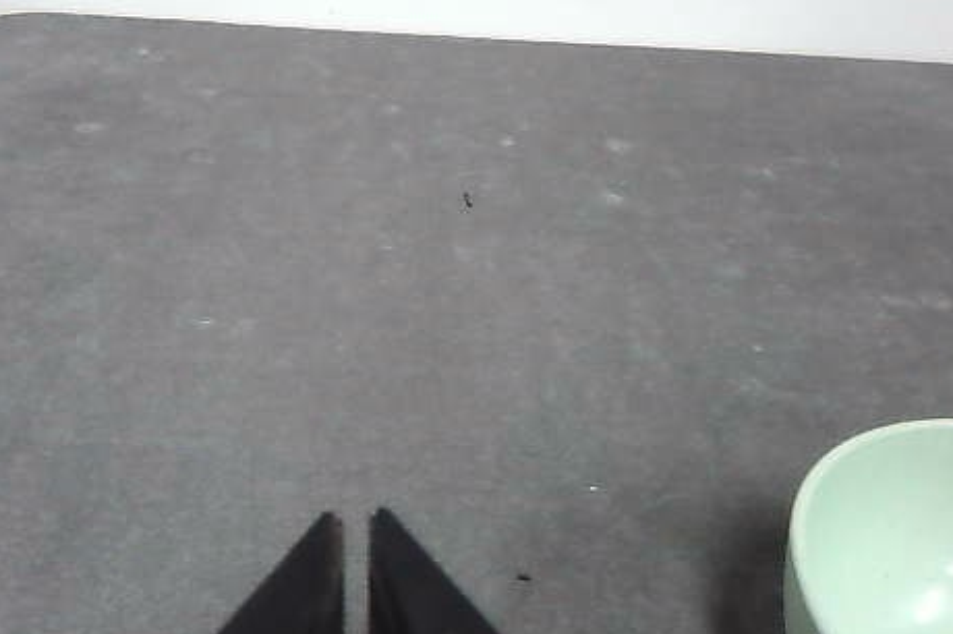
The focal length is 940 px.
The left/right gap between the gripper fingers and the bowl at [896, 531] measures 6 inches to the right.
Measured along the approach axis, the fingertips are short of the bowl at [896, 531] by 4 inches.
